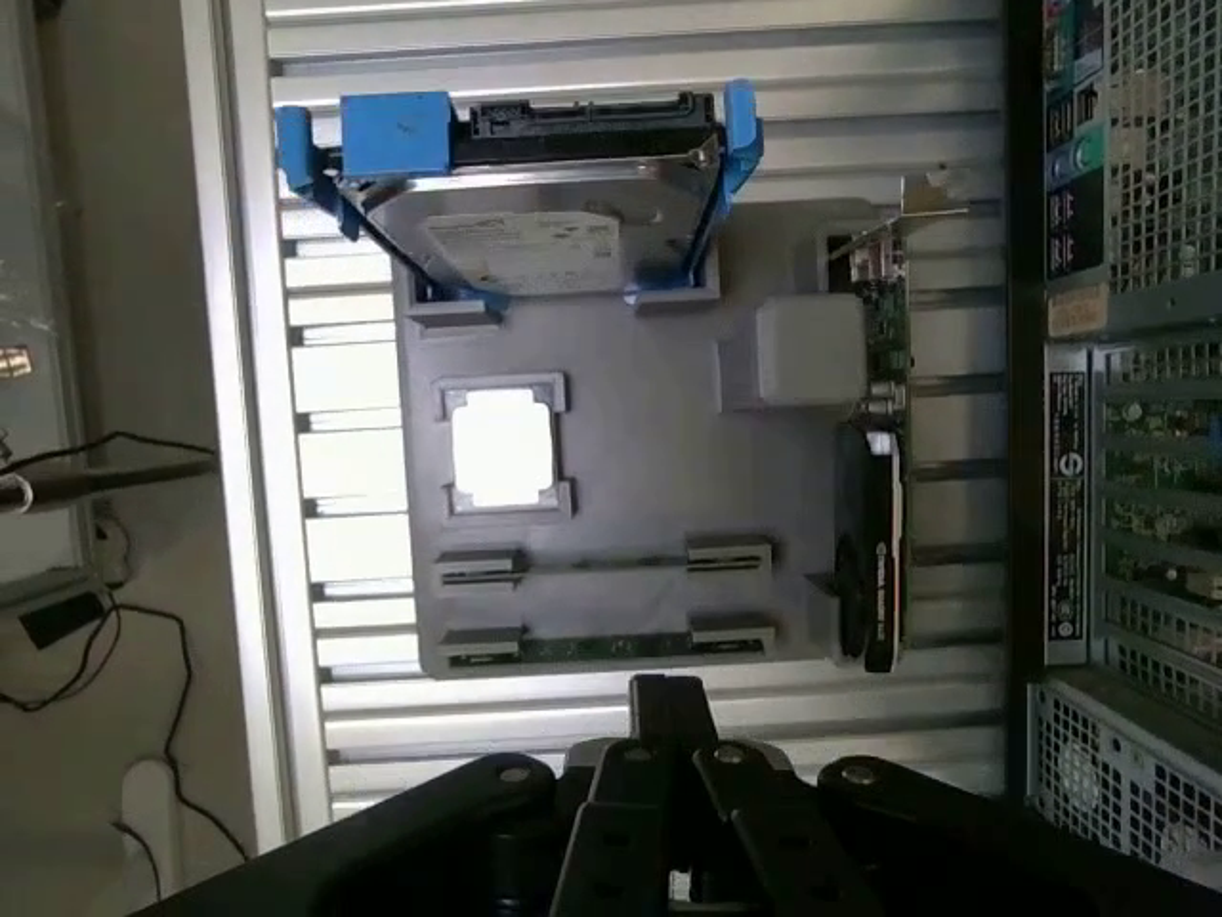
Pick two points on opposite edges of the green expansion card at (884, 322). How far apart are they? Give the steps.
True size ~ 3.6 cm
Opposite edges: (881, 282), (889, 383)
Apparent size = sqrt((889 - 881)**2 + (383 - 282)**2) = 101 px
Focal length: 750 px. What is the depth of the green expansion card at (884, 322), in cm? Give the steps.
Depth = focal length * true size / apparent size = 750 * 3.6 / 101 = 26.7 cm
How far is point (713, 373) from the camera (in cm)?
33.5
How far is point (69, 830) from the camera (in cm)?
127.5
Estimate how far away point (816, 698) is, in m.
0.354
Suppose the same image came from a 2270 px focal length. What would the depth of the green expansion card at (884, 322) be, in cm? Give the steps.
Depth = focal length * true size / apparent size = 2270 * 3.6 / 101 = 80.9 cm
